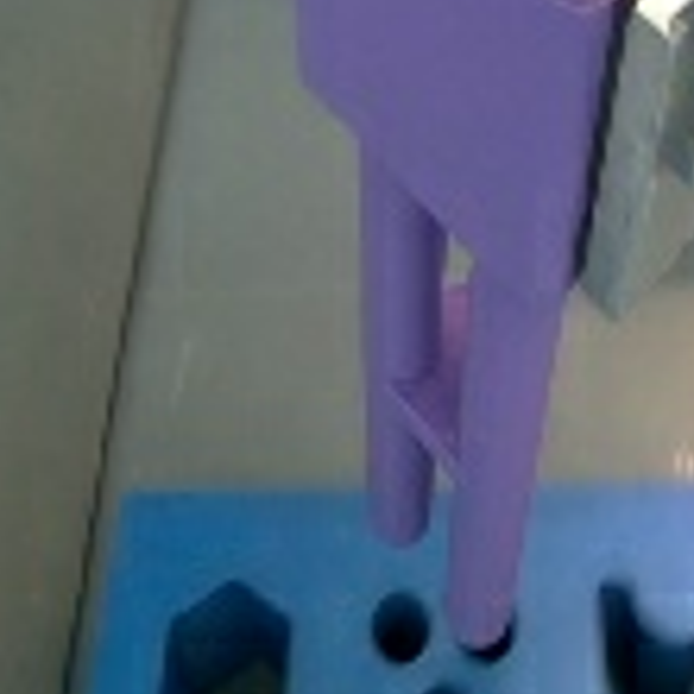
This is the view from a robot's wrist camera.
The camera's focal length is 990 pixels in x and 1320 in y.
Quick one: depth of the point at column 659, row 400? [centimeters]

39.3 cm

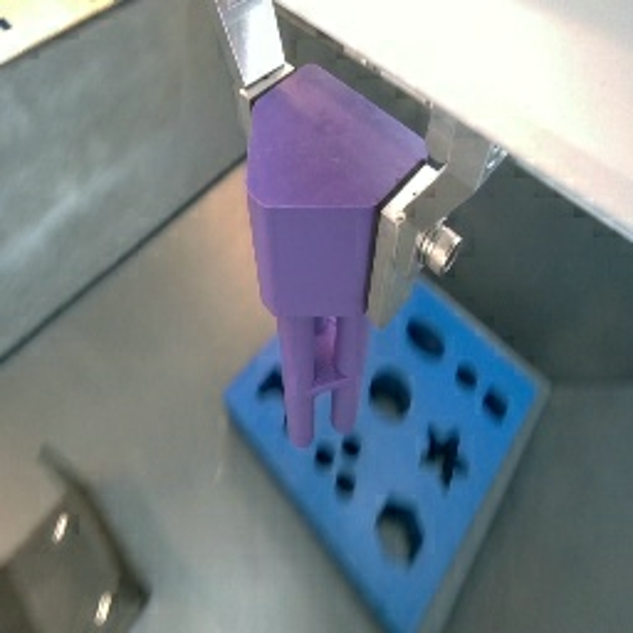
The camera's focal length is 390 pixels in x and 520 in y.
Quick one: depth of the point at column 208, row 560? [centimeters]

36.7 cm

